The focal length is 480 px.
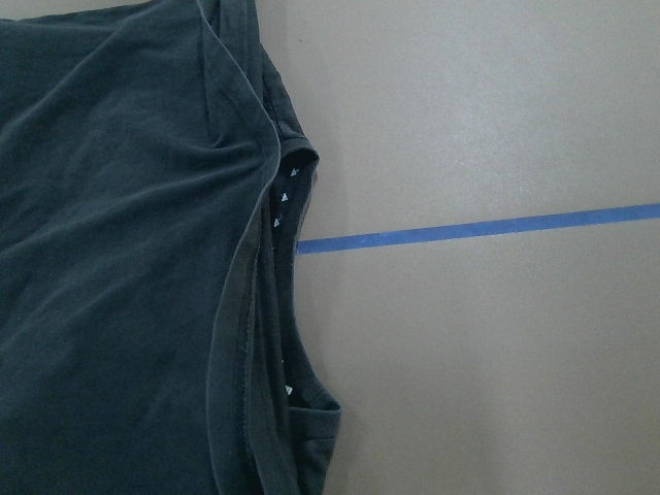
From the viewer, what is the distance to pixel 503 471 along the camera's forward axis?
0.265 metres

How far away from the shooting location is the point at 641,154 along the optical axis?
322 mm

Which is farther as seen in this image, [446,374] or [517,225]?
[517,225]

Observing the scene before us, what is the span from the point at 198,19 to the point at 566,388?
0.398 m

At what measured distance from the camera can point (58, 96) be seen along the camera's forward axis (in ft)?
1.275

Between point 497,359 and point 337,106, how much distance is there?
21.7 centimetres

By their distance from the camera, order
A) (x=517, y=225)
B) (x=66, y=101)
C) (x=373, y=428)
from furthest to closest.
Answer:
1. (x=66, y=101)
2. (x=517, y=225)
3. (x=373, y=428)

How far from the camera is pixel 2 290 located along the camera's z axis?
0.337 metres

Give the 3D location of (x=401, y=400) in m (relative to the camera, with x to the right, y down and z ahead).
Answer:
(0.042, 0.093, 0.286)

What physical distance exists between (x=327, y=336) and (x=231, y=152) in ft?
0.486

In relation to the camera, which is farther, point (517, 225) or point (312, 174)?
point (312, 174)

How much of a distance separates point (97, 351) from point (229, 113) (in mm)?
187

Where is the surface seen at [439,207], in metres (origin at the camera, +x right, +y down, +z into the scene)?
(0.075, -0.026, 0.328)

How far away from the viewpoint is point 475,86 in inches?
14.17

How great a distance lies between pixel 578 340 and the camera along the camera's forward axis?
0.285 metres

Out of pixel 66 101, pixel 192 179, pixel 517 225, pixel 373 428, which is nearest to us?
pixel 373 428

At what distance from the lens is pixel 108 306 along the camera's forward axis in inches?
12.46

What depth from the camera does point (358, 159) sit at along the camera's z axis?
35.0 centimetres

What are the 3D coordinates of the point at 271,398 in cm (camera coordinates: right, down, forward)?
(-3.5, 9.0, 28.2)

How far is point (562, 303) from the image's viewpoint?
0.294m

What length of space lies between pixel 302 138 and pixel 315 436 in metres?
0.203

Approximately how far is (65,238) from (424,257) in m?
0.254

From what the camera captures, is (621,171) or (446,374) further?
(621,171)
